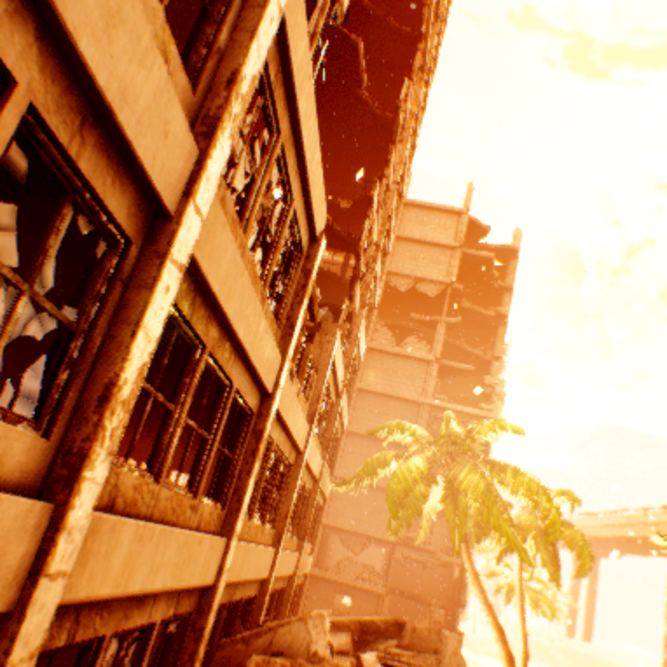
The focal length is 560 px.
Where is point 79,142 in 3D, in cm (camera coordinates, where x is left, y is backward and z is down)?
(154, -344, -114)

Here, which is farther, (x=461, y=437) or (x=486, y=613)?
(x=461, y=437)

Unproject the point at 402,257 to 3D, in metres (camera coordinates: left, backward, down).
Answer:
(-5.20, -42.65, -5.58)

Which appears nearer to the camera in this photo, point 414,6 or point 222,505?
point 222,505

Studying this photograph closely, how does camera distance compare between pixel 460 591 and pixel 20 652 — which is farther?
pixel 460 591

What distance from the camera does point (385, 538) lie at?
3442 cm

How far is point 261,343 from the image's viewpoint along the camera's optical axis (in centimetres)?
791

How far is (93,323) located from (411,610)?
44.2 meters

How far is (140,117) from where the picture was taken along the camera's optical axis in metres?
3.82

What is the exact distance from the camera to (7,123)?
2.87 meters

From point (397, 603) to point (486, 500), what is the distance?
27.9 meters

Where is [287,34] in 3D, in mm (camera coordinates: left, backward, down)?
(515, -6398, -3294)

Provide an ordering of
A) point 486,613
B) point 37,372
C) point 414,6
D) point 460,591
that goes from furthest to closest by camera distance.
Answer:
1. point 460,591
2. point 414,6
3. point 486,613
4. point 37,372

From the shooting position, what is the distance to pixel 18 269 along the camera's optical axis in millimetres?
7417

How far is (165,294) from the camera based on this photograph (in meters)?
4.51

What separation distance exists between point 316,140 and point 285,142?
1.26 metres

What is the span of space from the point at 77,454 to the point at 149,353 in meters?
0.96

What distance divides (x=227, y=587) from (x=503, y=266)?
4375 cm

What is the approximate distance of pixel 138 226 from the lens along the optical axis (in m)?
4.30

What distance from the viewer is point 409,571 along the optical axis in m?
43.0

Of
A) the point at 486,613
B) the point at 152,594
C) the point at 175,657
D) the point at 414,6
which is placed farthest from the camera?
the point at 414,6

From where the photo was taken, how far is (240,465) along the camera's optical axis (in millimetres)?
8627

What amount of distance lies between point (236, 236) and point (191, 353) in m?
1.44
